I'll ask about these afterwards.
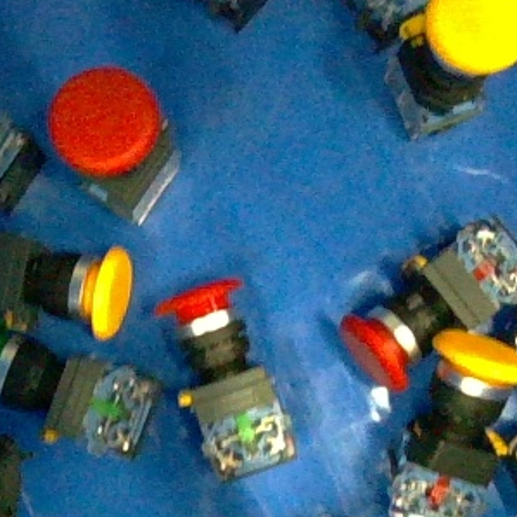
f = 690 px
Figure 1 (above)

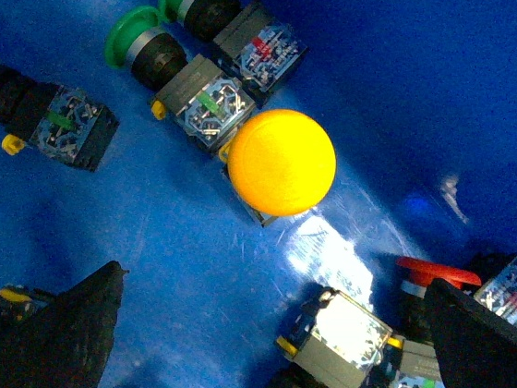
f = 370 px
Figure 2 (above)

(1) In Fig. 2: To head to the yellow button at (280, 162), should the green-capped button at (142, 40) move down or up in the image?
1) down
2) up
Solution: 1)
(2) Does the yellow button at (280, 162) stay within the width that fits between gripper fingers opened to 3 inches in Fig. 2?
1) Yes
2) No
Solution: 1)
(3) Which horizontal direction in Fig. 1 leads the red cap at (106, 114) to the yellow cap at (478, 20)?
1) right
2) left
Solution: 1)
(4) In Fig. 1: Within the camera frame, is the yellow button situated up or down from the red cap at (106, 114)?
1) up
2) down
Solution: 2)
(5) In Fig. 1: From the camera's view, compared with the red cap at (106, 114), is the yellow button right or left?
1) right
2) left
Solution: 1)
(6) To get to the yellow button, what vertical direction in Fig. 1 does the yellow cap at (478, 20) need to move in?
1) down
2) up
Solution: 1)
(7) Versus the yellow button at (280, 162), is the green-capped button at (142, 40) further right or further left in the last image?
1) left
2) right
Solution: 1)
